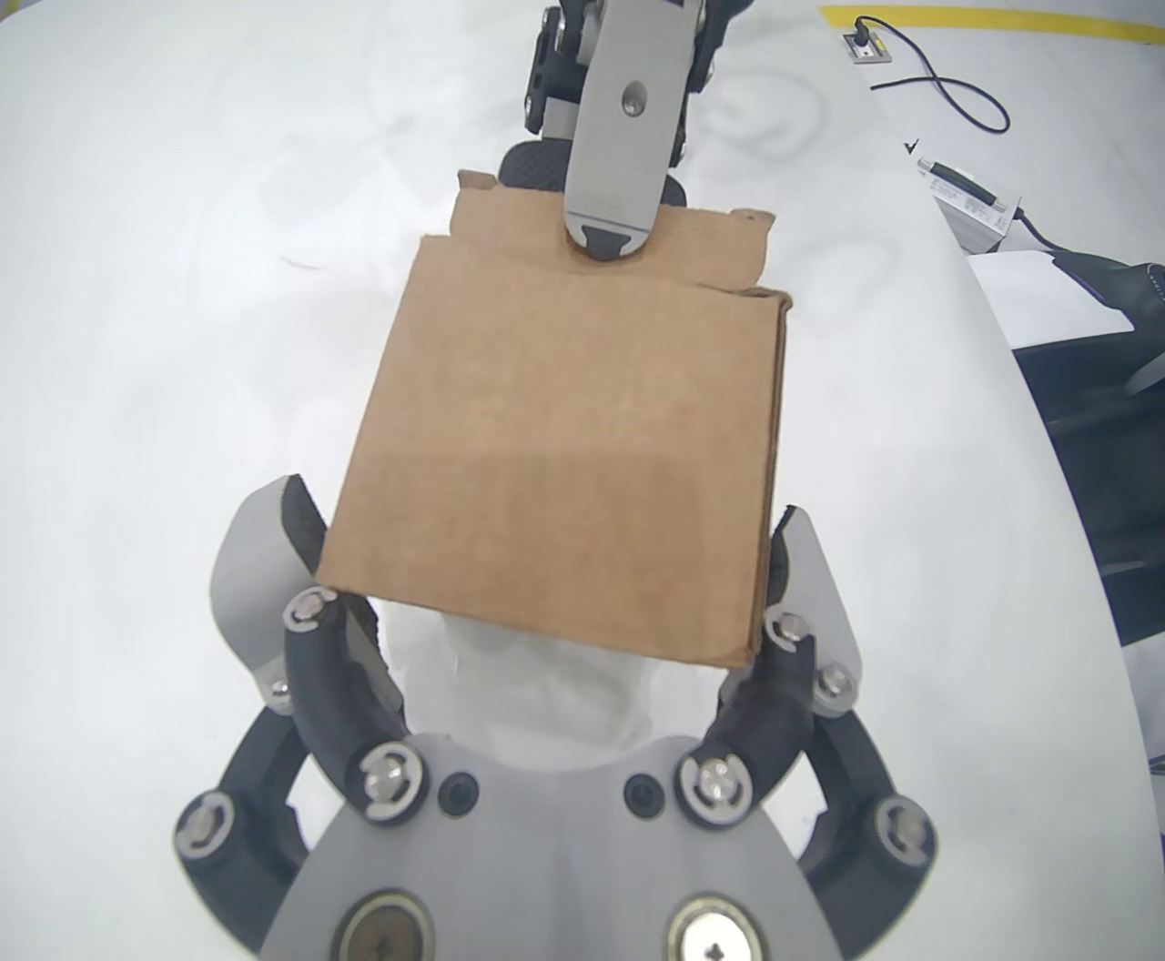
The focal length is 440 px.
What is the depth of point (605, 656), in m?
0.15
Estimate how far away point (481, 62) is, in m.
0.22
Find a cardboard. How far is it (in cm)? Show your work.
Pixel: (564, 455)
Edge pixels: (378, 372), (774, 447)
Size in the image = √((774 − 378)² + (447 − 372)²) = 403 px
True size ≈ 8.5 cm
Depth = focal length × true size ÷ size in the image = 440 × 8.5 ÷ 403 = 9.3 cm
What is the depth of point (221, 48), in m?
0.23
